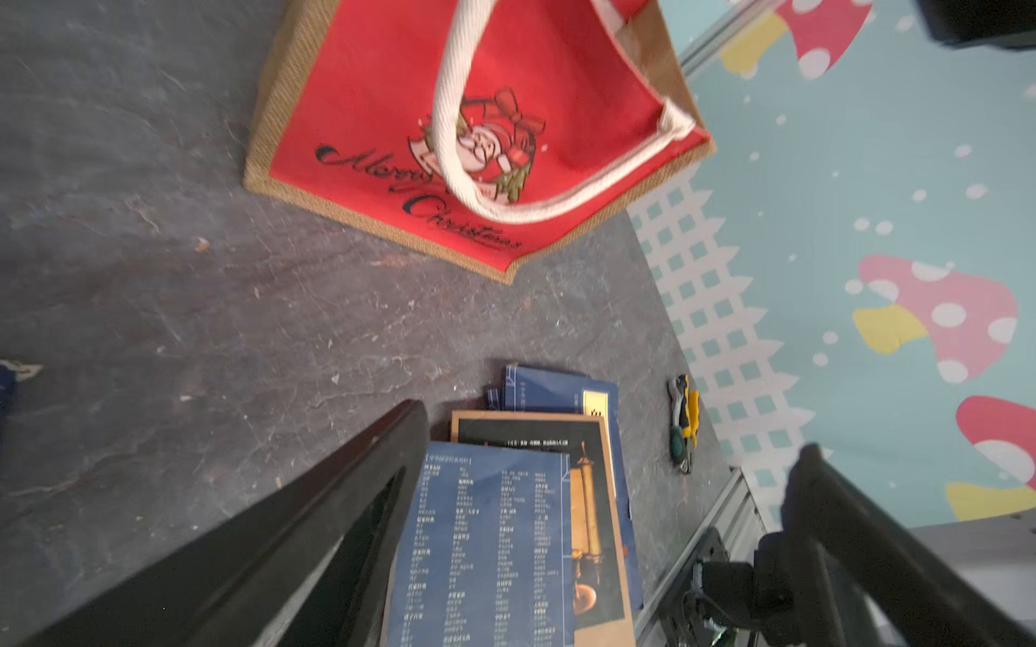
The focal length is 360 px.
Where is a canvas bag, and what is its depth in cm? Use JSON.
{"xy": [566, 113], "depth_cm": 23.1}
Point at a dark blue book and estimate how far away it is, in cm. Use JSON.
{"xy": [483, 587], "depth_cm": 25.0}
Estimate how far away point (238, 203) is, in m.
0.270
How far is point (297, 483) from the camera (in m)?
0.063
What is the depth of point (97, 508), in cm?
17.3
